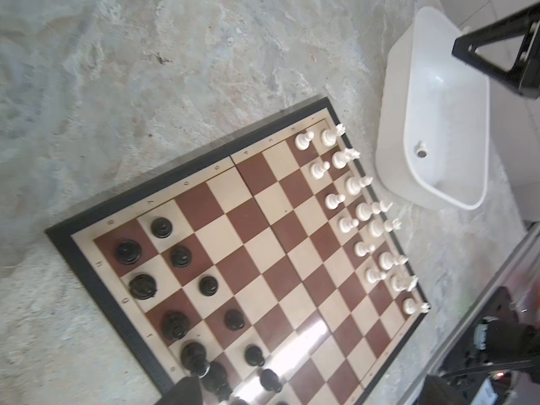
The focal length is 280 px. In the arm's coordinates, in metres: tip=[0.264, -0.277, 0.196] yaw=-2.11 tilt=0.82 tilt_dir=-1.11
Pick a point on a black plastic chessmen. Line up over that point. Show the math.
Black plastic chessmen: at (143, 284)
Spot straight below the gripper: (206, 330)
Gap right in the picture ≈ -0.048 m
Gap up in the picture ≈ 0.036 m
Picture right, in the arm's axes = (cos(yaw), sin(yaw)) = (cos(-2.11), sin(-2.11)) = (-0.513, -0.858)
Picture up, in the arm's axes = (-sin(yaw), cos(yaw)) = (0.858, -0.513)
Move = gap right · picture right + gap up · picture up = -0.048 · (-0.513, -0.858) + 0.036 · (0.858, -0.513) = (0.056, 0.023) m
Target = tip + move = (0.264, -0.277) + (0.056, 0.023) = (0.320, -0.254) m
Length of the move = √(0.056² + 0.023²) = 0.061 m
Lined up already (within 0.02 m)? 0.061 ≥ 0.02, so no
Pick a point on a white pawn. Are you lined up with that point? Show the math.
White pawn: at (304, 139)
Spot straight below the gripper: (206, 330)
Gap right in the picture ≈ 0.085 m
Gap up in the picture ≈ 0.177 m
Picture right, in the arm's axes = (cos(yaw), sin(yaw)) = (cos(-2.11), sin(-2.11)) = (-0.513, -0.858)
Picture up, in the arm's axes = (-sin(yaw), cos(yaw)) = (0.858, -0.513)
Move = gap right · picture right + gap up · picture up = 0.085 · (-0.513, -0.858) + 0.177 · (0.858, -0.513) = (0.108, -0.164) m
Target = tip + move = (0.264, -0.277) + (0.108, -0.164) = (0.372, -0.441) m
Length of the move = √(0.108² + (-0.164)²) = 0.196 m
Lined up (within 0.02 m)? 0.196 ≥ 0.02, so no
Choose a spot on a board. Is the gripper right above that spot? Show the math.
Board: at (329, 325)
Spot straight below the gripper: (206, 330)
Gap right in the picture ≈ 0.125 m
Gap up in the picture ≈ -0.004 m
Picture right, in the arm's axes = (cos(yaw), sin(yaw)) = (cos(-2.11), sin(-2.11)) = (-0.513, -0.858)
Picture up, in the arm's axes = (-sin(yaw), cos(yaw)) = (0.858, -0.513)
Move = gap right · picture right + gap up · picture up = 0.125 · (-0.513, -0.858) + (-0.004) · (0.858, -0.513) = (-0.068, -0.105) m
Target = tip + move = (0.264, -0.277) + (-0.068, -0.105) = (0.196, -0.382) m
Length of the move = √((-0.068)² + (-0.105)²) = 0.125 m
Lined up (within 0.02 m)? 0.125 ≥ 0.02, so no
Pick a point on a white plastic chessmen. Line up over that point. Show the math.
White plastic chessmen: at (329, 136)
Spot straight below the gripper: (206, 330)
Gap right in the picture ≈ 0.119 m
Gap up in the picture ≈ 0.187 m
Picture right, in the arm's axes = (cos(yaw), sin(yaw)) = (cos(-2.11), sin(-2.11)) = (-0.513, -0.858)
Picture up, in the arm's axes = (-sin(yaw), cos(yaw)) = (0.858, -0.513)
Move = gap right · picture right + gap up · picture up = 0.119 · (-0.513, -0.858) + 0.187 · (0.858, -0.513) = (0.099, -0.198) m
Target = tip + move = (0.264, -0.277) + (0.099, -0.198) = (0.363, -0.475) m
Length of the move = √(0.099² + (-0.198)²) = 0.221 m
Lined up already (within 0.02 m)? 0.221 ≥ 0.02, so no
